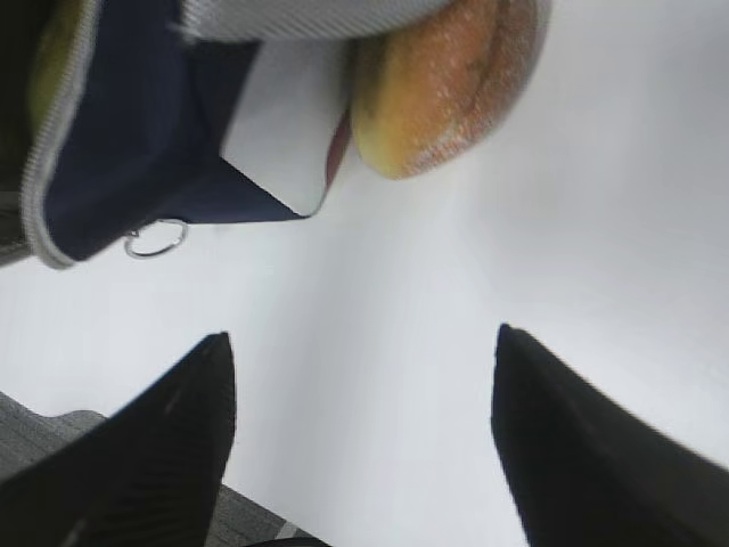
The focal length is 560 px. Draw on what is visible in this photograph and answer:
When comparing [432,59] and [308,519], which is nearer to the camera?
[432,59]

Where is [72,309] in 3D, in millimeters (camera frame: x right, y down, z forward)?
(-198, 38, 377)

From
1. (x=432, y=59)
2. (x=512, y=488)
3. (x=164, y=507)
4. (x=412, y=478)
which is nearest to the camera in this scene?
(x=164, y=507)

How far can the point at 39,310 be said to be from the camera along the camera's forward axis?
39.4 cm

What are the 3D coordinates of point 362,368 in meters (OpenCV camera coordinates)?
(-0.002, 0.057, 0.274)

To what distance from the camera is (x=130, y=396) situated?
1.152 ft

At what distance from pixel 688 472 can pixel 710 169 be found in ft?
0.56

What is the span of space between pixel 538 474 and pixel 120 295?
12.60 inches

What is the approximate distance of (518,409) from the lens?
0.10 metres

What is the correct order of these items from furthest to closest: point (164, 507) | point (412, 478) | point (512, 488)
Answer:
1. point (412, 478)
2. point (512, 488)
3. point (164, 507)

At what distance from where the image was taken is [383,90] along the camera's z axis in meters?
0.21

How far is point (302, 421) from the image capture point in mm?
291

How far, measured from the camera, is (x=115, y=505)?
65mm

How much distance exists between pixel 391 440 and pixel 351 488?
3.5cm

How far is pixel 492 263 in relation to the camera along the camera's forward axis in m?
0.24

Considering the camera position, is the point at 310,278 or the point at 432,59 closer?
the point at 432,59

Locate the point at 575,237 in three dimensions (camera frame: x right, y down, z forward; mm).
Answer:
(85, -6, 228)

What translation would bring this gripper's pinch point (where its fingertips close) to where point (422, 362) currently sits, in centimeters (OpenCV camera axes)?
(2.6, 2.6, 13.9)

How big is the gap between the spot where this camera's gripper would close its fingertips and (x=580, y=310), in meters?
0.14

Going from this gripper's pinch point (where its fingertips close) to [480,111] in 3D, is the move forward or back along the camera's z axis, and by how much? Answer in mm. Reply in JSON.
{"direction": "forward", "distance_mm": 92}

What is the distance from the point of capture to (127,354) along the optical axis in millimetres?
352

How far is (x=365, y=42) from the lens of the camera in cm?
21.2

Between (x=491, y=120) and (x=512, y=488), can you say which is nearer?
(x=512, y=488)

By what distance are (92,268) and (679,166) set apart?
33.8 cm

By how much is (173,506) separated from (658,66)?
8.64 inches

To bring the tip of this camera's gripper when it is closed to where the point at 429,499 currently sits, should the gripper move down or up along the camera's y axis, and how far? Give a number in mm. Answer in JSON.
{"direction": "down", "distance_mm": 88}

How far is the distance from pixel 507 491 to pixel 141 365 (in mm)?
227
